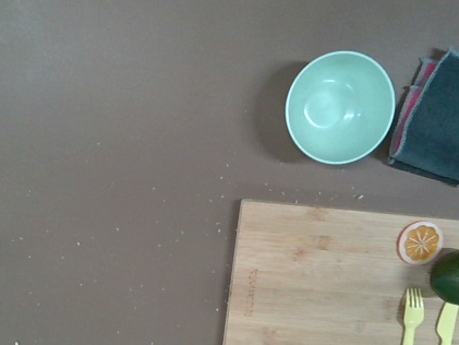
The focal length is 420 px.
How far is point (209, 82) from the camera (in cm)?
50.0
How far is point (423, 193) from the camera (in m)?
0.53
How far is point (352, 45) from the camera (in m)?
0.49
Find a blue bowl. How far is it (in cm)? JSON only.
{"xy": [340, 98], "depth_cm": 48.9}
